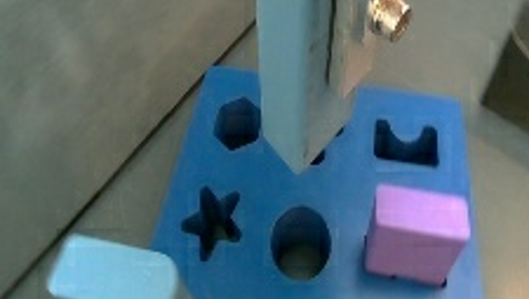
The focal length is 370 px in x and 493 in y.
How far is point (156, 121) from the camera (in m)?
0.368
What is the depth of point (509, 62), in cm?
33.5
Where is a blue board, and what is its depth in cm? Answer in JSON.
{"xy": [248, 297], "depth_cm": 24.2}
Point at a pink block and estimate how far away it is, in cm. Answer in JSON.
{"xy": [419, 234], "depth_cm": 20.9}
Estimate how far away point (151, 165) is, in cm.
35.3
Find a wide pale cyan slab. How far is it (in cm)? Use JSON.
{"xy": [130, 297], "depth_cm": 14.4}
